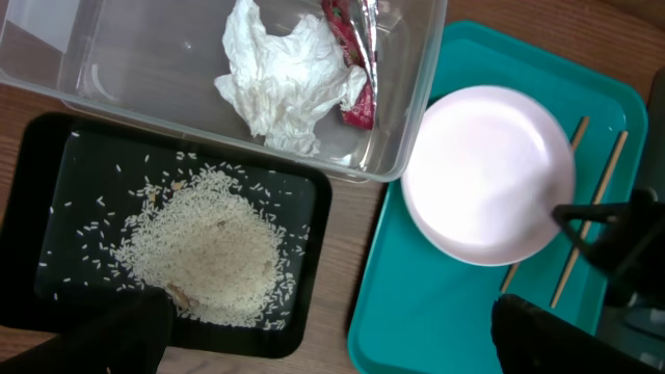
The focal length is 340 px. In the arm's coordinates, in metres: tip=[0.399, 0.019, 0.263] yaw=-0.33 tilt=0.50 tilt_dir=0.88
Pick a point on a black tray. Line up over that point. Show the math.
Black tray: at (47, 186)
Where the gripper would land: (284, 221)
Error right in the image: about -0.223 m
Error up in the image: about 0.034 m
Image right, in the arm's axes = (cos(yaw), sin(yaw)) = (cos(-0.33), sin(-0.33)) = (0.946, -0.324)
Image up, in the arm's axes = (-sin(yaw), cos(yaw)) = (0.324, 0.946)
Move = error right * image right + error up * image up = -0.223 * (0.946, -0.324) + 0.034 * (0.324, 0.946) = (-0.200, 0.104) m
Target = tip + move = (0.399, 0.019) + (-0.200, 0.104) = (0.199, 0.123) m
Distance to move = sqrt((-0.200)^2 + 0.104^2) = 0.225 m
Lined up already (within 0.02 m)? 0.225 >= 0.02, so no
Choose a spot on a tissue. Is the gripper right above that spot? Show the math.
Tissue: at (289, 81)
Where the gripper would land: (284, 221)
Error right in the image: about 0.001 m
Error up in the image: about 0.138 m
Image right, in the arm's axes = (cos(yaw), sin(yaw)) = (cos(-0.33), sin(-0.33)) = (0.946, -0.324)
Image up, in the arm's axes = (-sin(yaw), cos(yaw)) = (0.324, 0.946)
Move = error right * image right + error up * image up = 0.001 * (0.946, -0.324) + 0.138 * (0.324, 0.946) = (0.046, 0.130) m
Target = tip + move = (0.399, 0.019) + (0.046, 0.130) = (0.445, 0.149) m
Distance to move = sqrt(0.046^2 + 0.130^2) = 0.138 m
Lined up (within 0.02 m)? 0.138 >= 0.02, so no
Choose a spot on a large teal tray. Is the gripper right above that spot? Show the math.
Large teal tray: at (419, 332)
Where the gripper would land: (284, 221)
Error right in the image: about 0.154 m
Error up in the image: about -0.130 m
Image right, in the arm's axes = (cos(yaw), sin(yaw)) = (cos(-0.33), sin(-0.33)) = (0.946, -0.324)
Image up, in the arm's axes = (-sin(yaw), cos(yaw)) = (0.324, 0.946)
Move = error right * image right + error up * image up = 0.154 * (0.946, -0.324) + (-0.130) * (0.324, 0.946) = (0.104, -0.173) m
Target = tip + move = (0.399, 0.019) + (0.104, -0.173) = (0.503, -0.154) m
Distance to move = sqrt(0.104^2 + (-0.173)^2) = 0.202 m
Lined up (within 0.02 m)? 0.202 >= 0.02, so no
